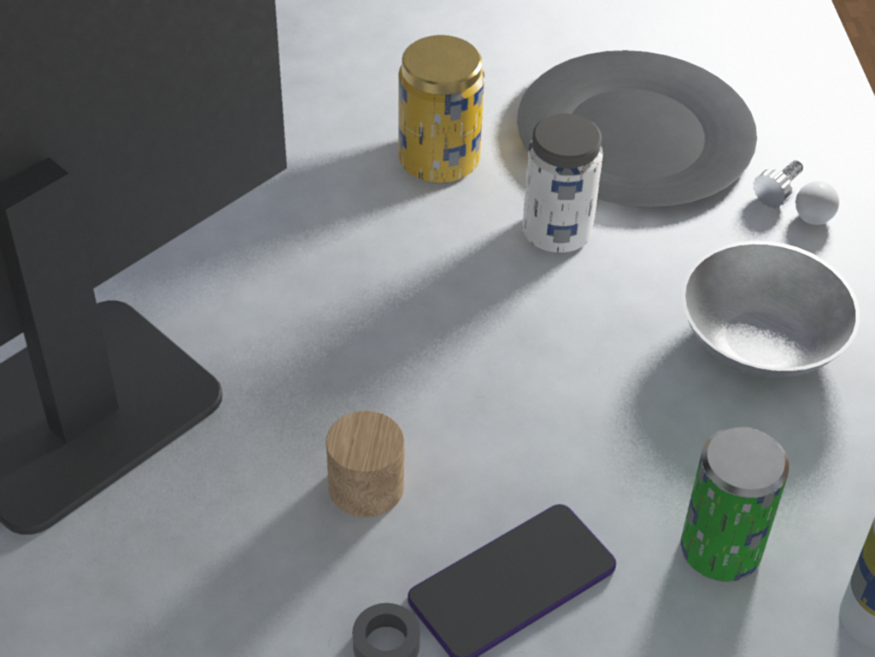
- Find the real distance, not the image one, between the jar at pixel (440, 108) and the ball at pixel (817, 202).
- Approximately 1.2 ft
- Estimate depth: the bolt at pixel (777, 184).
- Approximately 4.9 ft
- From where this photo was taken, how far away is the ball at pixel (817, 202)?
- Approximately 4.8 ft
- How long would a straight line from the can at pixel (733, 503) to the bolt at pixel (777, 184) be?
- Approximately 1.5 ft
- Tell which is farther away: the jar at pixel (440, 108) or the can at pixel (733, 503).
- The jar
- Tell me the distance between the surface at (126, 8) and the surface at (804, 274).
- Approximately 2.2 ft
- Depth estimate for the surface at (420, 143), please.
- Approximately 4.9 ft
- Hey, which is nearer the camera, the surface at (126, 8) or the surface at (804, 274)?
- The surface at (126, 8)
